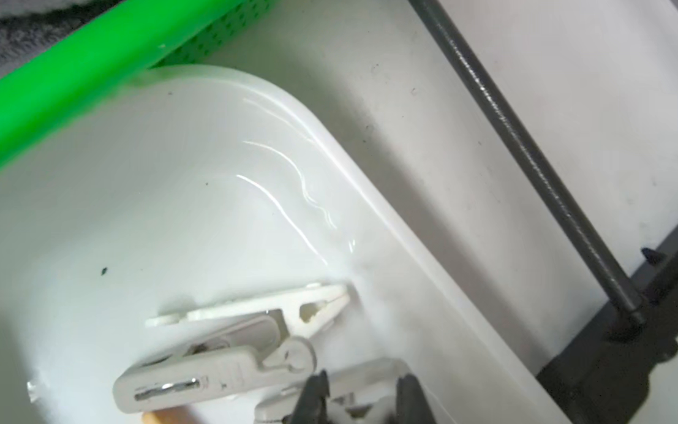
For point column 596, row 276 versus point column 623, row 1, the deeper object is point column 623, row 1.
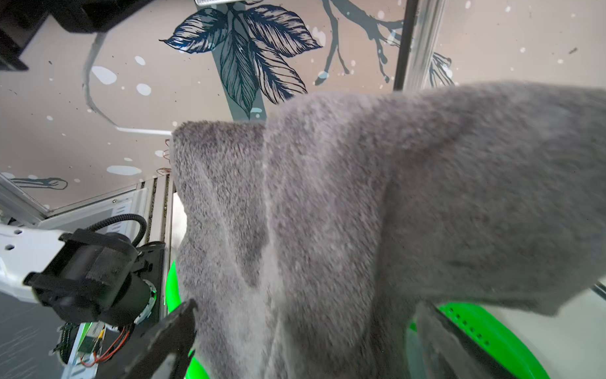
For point column 350, row 63 versus point column 151, row 71, the deeper object is point column 350, row 63.
